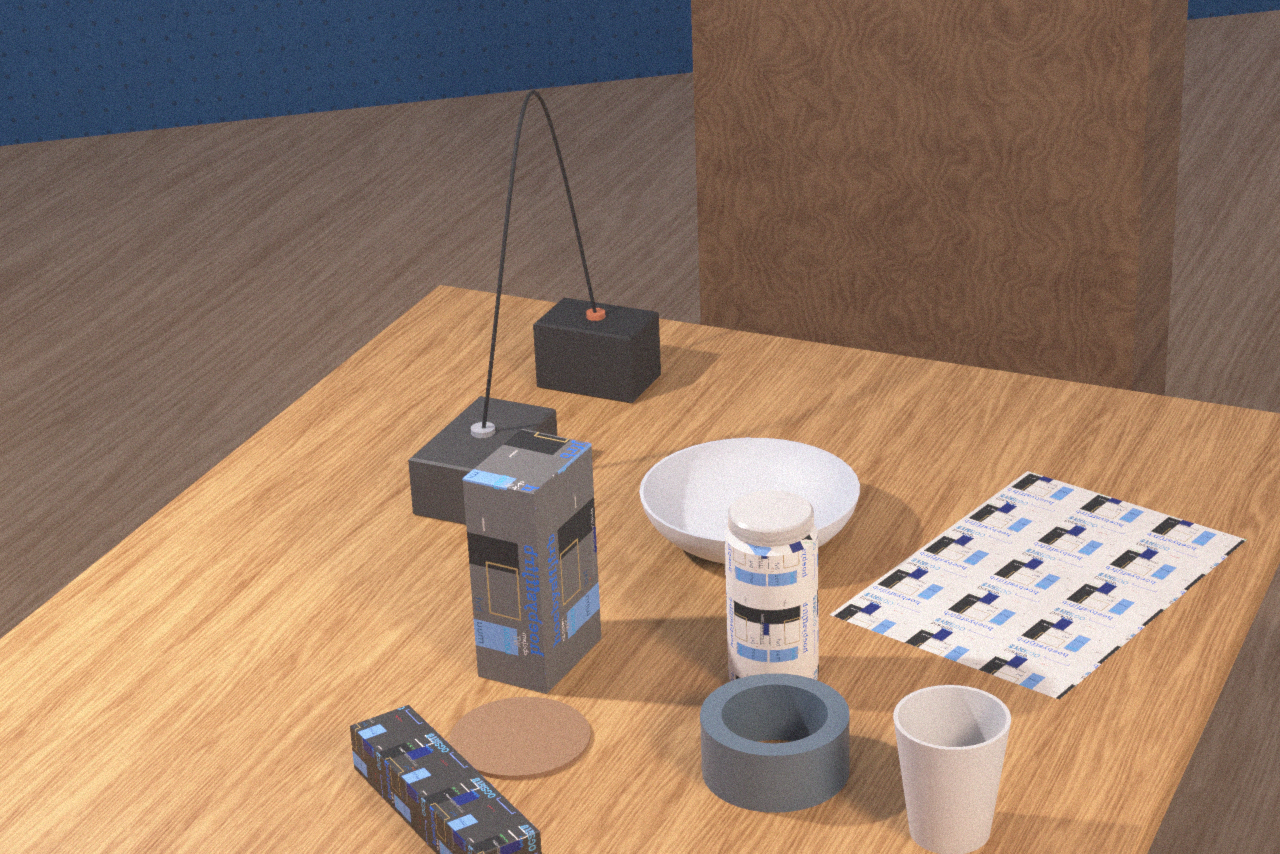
Measured point to point, the box at (533, 559) and the cup at (951, 764) are 0.37m apart.
In camera coordinates, the bowl at (737, 469) has a depth of 2.23m.
From the lens, the coaster at (521, 737) is about 1.91m away.
Straight-line distance, pixel (418, 494) to the bowl at (737, 469): 0.27m.
